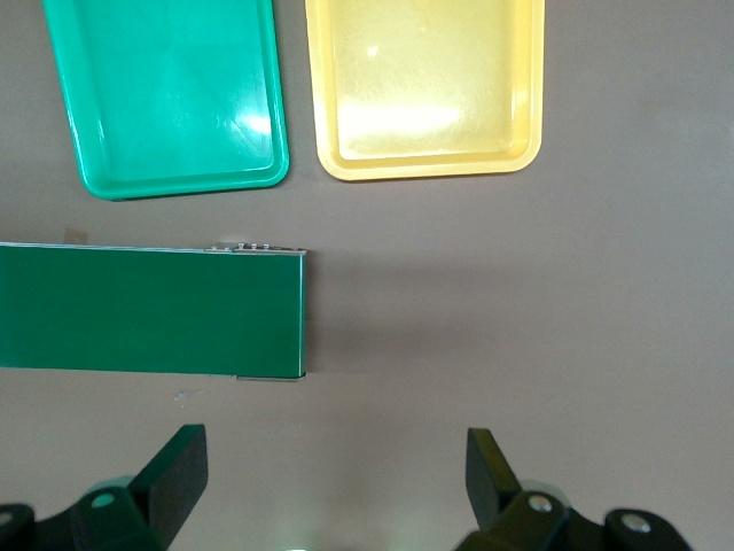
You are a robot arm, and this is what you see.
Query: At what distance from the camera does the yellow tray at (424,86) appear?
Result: ~53 cm.
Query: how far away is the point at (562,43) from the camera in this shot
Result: ~52 cm.
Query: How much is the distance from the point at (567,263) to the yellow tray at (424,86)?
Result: ~29 cm.
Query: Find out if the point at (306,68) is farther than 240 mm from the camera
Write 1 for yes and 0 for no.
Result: 1
